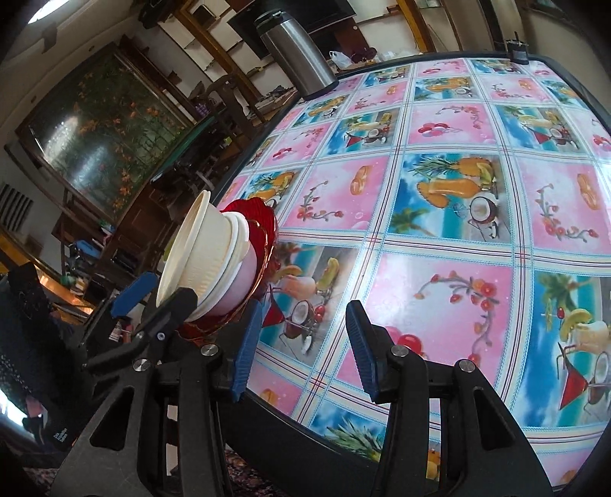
Operator: If you measured straight from the pink bowl @ (244, 279) to pixel (401, 322) with a ruler, what would you get? Roughly is fine. Reply in plain English.
Robot: I get 15cm.
Operator: How far does the camera sit from the pink bowl @ (244, 279)? Roughly is fine. Reply in plain English.
Robot: 23cm, roughly.
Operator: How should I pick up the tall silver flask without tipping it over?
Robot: Grip its body firmly, keep it upright
Operator: Is the distance from the camera to pixel (152, 233) greater than the distance to pixel (465, 283)? (yes/no)
Robot: yes
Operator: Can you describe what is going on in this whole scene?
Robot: A black gripper is reaching toward a table covered with a shiny cloth printed with fruit and tropical drinks. Some stacked bowls and a tall metal flask stand along the table's edge. Behind it is a cluttered room with wooden furniture, shelves and a large framed picture.
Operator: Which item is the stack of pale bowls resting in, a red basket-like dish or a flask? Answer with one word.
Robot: Dish
Operator: From the camera, how far is pixel (149, 221)? Roughly is fine. Reply in plain English.
Robot: I'd estimate 253cm.
